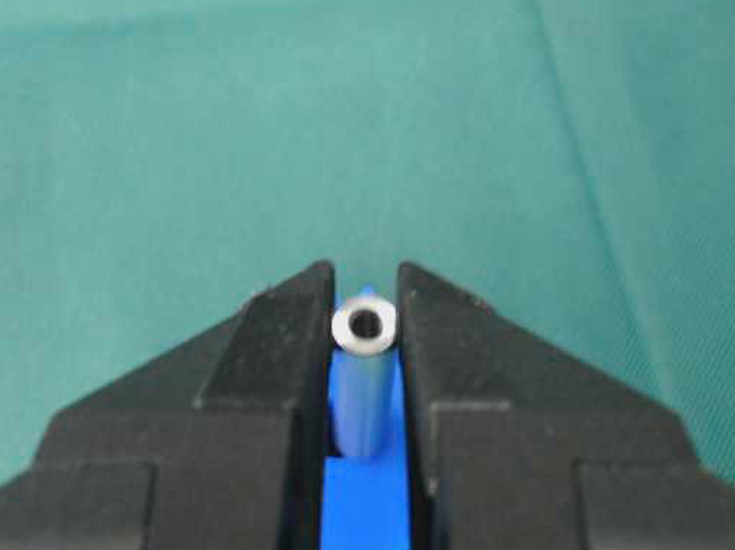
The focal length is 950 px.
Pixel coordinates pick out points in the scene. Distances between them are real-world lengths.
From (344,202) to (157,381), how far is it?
0.594ft

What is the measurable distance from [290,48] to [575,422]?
23.5 cm

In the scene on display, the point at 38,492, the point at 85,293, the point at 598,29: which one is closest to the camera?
the point at 38,492

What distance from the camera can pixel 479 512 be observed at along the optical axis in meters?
0.081

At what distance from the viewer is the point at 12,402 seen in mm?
254

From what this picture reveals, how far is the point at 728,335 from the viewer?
25.9cm

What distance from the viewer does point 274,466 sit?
8.9cm

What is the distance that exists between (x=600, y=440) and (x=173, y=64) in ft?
0.805

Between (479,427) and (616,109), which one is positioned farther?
(616,109)

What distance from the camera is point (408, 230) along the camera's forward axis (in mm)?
275

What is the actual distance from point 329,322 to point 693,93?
195 mm

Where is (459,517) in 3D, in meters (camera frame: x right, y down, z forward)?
(0.008, 0.020, 0.080)

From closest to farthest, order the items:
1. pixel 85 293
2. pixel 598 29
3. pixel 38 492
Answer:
1. pixel 38 492
2. pixel 85 293
3. pixel 598 29

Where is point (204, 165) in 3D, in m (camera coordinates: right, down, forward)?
(-0.049, -0.033, 0.287)

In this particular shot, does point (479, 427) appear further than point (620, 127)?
No

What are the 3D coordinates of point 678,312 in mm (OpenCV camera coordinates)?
(86, 10, 262)

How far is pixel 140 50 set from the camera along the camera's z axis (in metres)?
0.307

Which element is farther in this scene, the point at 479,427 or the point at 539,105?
the point at 539,105

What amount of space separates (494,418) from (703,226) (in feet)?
0.658

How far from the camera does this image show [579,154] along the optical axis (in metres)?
0.285

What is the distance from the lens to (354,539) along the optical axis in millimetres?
191

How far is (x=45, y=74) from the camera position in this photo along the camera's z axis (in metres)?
0.303

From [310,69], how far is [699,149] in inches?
4.83
